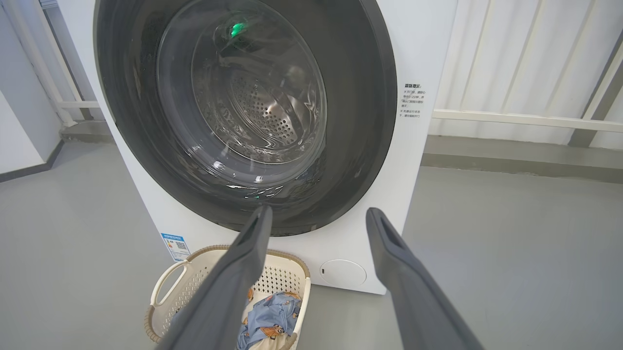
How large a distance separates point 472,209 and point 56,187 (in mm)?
1729

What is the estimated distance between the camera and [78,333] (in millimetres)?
503

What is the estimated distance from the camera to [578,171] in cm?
99.4

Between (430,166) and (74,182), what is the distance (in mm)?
1650

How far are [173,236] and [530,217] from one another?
44.30 inches

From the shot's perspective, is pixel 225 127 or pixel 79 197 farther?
pixel 79 197

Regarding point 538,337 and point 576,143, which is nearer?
point 538,337

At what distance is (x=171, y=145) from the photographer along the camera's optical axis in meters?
0.435

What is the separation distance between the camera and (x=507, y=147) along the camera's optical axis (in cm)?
114.9

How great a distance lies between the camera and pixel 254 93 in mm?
431

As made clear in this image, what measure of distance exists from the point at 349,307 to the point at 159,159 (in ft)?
1.680

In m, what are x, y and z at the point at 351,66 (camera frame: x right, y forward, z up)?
(0.049, 0.291, 0.129)

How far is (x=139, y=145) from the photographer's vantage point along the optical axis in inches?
16.86

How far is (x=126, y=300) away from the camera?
0.576 meters

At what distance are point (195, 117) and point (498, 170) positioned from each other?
4.092 feet

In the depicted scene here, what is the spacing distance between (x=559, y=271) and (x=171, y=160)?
3.230 feet

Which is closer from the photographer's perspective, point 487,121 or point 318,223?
point 318,223

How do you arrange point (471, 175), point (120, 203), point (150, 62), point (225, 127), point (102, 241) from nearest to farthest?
point (150, 62) → point (225, 127) → point (102, 241) → point (120, 203) → point (471, 175)

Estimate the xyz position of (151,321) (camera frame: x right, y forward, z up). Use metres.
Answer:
(-0.277, 0.410, -0.258)

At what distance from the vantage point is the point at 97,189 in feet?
3.310

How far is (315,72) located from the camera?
335 millimetres

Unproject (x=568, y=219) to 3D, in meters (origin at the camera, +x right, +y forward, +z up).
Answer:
(0.887, 0.787, -0.159)

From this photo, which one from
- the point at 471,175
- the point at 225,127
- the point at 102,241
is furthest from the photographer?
the point at 471,175
